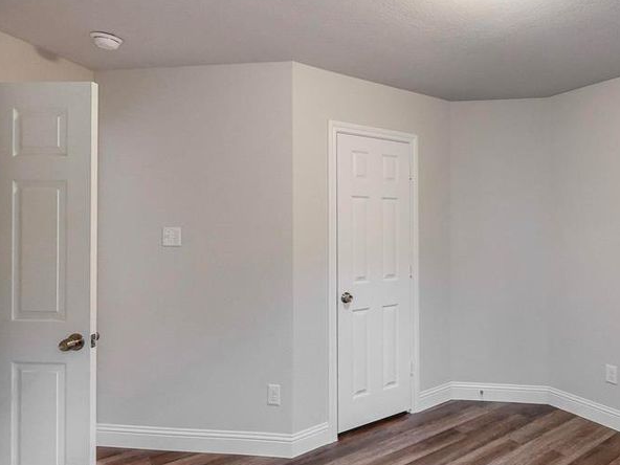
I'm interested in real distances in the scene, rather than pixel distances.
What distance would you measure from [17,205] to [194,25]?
3.81 ft

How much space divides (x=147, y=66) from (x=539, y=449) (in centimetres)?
343

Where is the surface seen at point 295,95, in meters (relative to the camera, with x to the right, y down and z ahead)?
(-0.08, -0.85, 2.56)

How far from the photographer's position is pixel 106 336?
8.88 feet

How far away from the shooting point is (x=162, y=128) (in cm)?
266

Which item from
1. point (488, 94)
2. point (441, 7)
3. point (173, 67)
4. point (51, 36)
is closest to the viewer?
point (441, 7)

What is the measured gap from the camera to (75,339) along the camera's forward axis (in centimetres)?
170

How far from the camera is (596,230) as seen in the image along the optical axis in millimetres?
2877

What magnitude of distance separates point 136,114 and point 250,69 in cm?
80

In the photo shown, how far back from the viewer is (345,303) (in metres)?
2.81

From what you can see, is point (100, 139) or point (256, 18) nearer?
point (256, 18)

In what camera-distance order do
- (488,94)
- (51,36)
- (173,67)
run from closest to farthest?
(51,36) < (173,67) < (488,94)

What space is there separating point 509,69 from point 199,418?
2.97m

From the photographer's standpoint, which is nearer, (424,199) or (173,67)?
(173,67)

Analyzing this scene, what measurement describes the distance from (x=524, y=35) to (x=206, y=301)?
2355 mm

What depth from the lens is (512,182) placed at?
323cm

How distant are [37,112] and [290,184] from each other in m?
1.31

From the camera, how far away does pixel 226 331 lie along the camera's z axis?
2.60m

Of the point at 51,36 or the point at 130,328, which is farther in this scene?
the point at 130,328

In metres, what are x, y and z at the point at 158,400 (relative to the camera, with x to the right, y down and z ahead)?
(-0.95, 1.06, 2.66)

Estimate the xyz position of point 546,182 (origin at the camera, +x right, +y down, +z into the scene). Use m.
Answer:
(1.87, -0.40, 3.17)

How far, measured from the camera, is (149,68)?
2661 mm

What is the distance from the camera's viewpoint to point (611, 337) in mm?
2792
